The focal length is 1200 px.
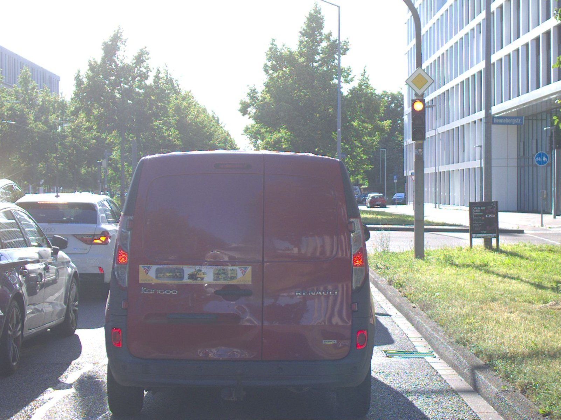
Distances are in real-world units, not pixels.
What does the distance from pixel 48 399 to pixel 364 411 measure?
7.92ft

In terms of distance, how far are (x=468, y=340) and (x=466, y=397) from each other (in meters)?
2.05

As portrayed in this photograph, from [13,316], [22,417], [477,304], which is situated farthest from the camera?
[477,304]

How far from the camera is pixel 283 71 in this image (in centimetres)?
6917

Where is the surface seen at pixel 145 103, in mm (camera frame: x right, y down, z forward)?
(-7582, -5986, 67659)

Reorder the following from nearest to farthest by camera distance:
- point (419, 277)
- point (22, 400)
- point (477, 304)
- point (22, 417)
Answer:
point (22, 417)
point (22, 400)
point (477, 304)
point (419, 277)

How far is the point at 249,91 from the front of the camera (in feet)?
229

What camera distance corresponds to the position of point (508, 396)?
8450 millimetres

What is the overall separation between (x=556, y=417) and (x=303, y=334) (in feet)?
5.52

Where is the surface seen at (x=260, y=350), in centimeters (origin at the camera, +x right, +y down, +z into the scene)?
(-12, 87, 748)

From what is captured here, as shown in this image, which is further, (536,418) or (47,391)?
(47,391)

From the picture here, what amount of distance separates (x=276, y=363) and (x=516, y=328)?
16.6 ft

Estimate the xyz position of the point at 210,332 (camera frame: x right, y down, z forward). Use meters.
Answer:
(-0.44, 0.76, 7.51)

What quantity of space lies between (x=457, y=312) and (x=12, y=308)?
587 cm

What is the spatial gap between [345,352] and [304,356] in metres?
0.27

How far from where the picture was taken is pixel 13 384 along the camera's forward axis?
946cm

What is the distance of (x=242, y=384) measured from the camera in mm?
7359

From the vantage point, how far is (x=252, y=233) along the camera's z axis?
7.46 metres

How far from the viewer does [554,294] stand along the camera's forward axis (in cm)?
1610

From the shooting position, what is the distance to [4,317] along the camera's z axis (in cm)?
930

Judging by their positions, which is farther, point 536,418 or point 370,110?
point 370,110

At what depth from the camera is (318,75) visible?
2631 inches
